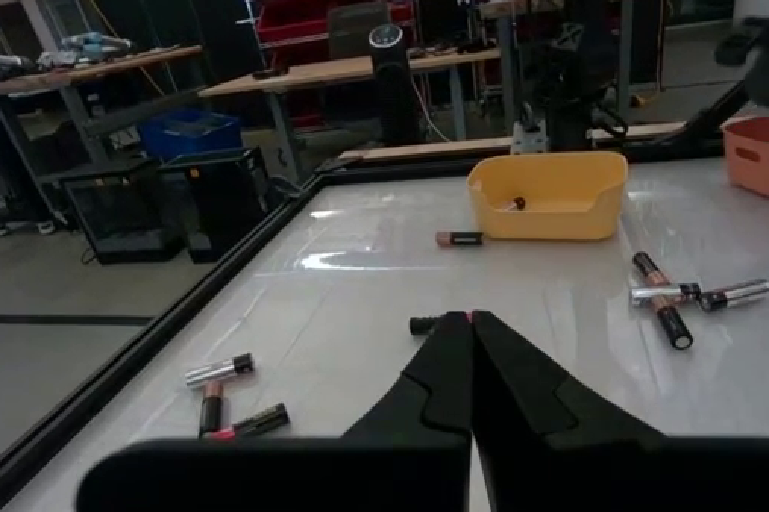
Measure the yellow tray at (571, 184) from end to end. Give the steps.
Actual size ~ 14.4 cm
Endpoints: (470, 196), (622, 196)
Size in the image = 622 - 470 = 152 px
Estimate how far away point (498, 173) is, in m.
0.559
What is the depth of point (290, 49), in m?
3.656
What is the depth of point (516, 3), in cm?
244.9
